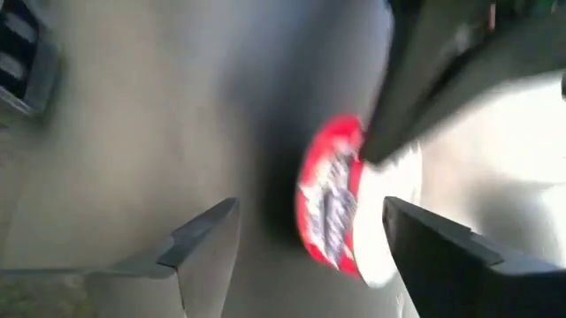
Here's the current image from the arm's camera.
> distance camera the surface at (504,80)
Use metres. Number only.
0.097
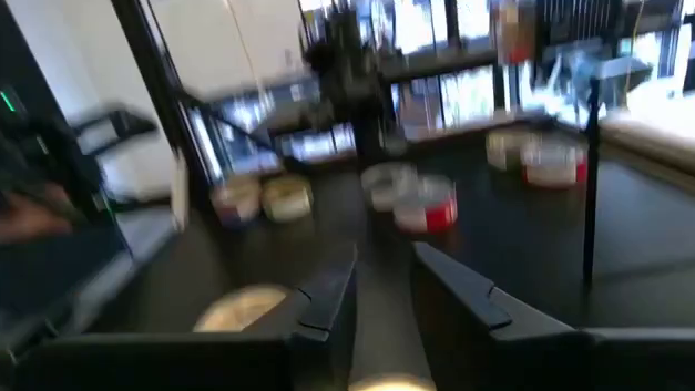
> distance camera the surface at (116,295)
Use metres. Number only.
0.450
